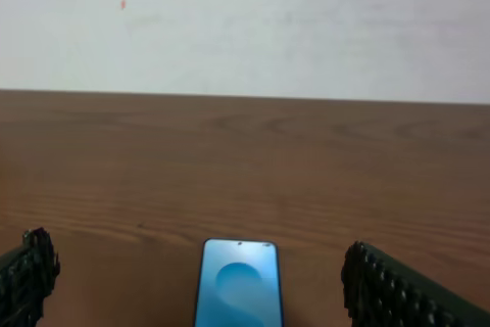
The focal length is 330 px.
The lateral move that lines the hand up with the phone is 0.037 m right.
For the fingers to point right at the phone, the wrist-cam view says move down.
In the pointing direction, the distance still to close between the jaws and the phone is 0.143 m.
